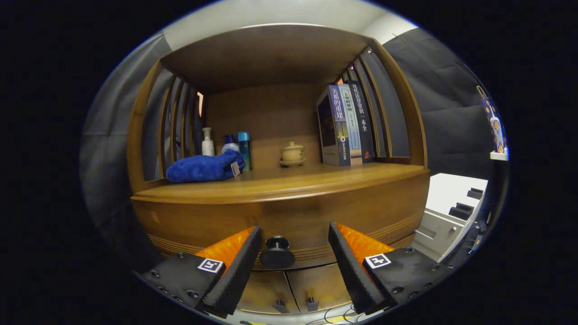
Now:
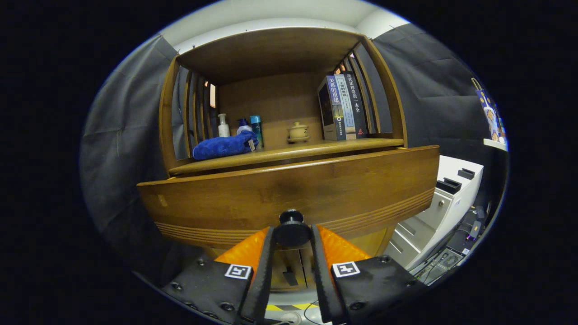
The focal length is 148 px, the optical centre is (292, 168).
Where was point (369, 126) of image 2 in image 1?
[378, 148]
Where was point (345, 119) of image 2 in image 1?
[350, 139]
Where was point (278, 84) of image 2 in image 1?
[272, 96]
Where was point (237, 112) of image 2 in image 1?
[225, 126]
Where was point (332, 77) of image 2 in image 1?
[335, 88]
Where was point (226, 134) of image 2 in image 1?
[209, 152]
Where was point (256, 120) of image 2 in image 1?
[244, 137]
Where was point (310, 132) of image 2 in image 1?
[306, 153]
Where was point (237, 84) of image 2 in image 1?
[227, 94]
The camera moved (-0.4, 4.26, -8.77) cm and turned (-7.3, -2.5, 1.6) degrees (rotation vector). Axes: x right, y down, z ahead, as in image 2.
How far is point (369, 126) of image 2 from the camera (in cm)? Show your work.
In image 1: (378, 148)
Lens distortion: too large to triangulate
Estimated depth ≈ 42.6 cm
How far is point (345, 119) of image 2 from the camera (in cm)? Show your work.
In image 1: (350, 139)
Lens distortion: too large to triangulate
Estimated depth ≈ 43.6 cm
